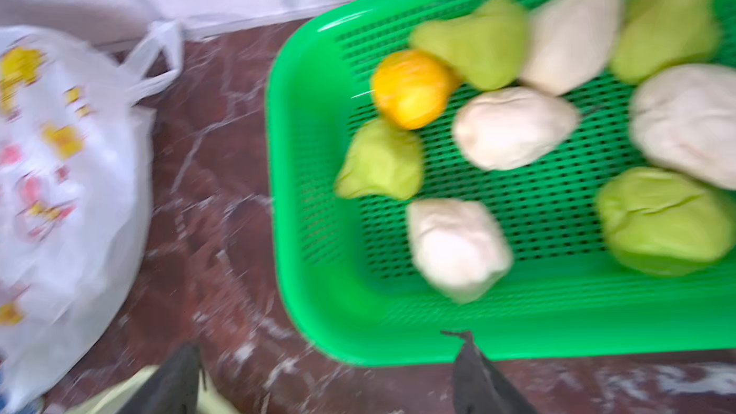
If something struck the green pear near 480,42 on its right as seen in the photo, would the green pear near 480,42 move toward the edge or the middle of the frame?

the middle

Seen from the wrist camera, should the robot steer its gripper left or right to retreat from the green pear near 480,42?

left

